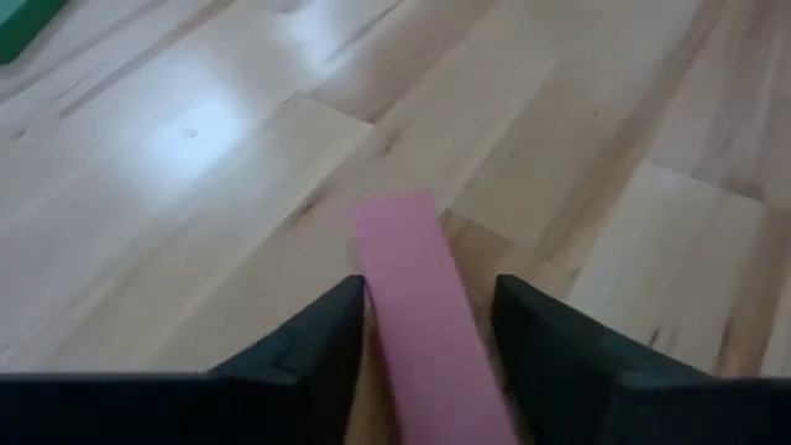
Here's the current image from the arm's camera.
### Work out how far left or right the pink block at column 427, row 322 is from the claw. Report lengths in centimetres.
For the pink block at column 427, row 322: 0.4 cm left.

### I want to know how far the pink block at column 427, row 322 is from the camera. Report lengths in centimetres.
Roughly 9.0 cm from the viewpoint.

